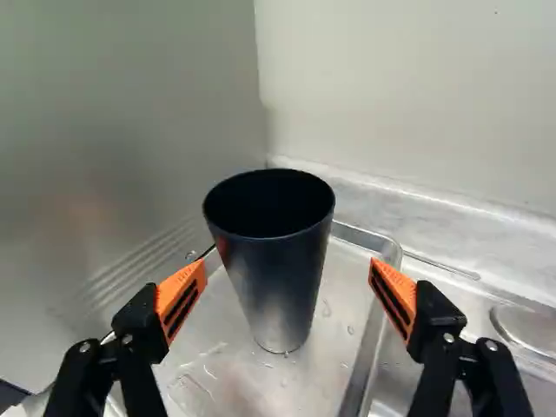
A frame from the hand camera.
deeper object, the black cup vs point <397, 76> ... point <397, 76>
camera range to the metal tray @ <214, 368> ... 20.2 centimetres
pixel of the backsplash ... <418, 196>
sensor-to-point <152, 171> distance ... 19.3 centimetres
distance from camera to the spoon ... no spoon in view
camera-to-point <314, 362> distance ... 20.5 centimetres
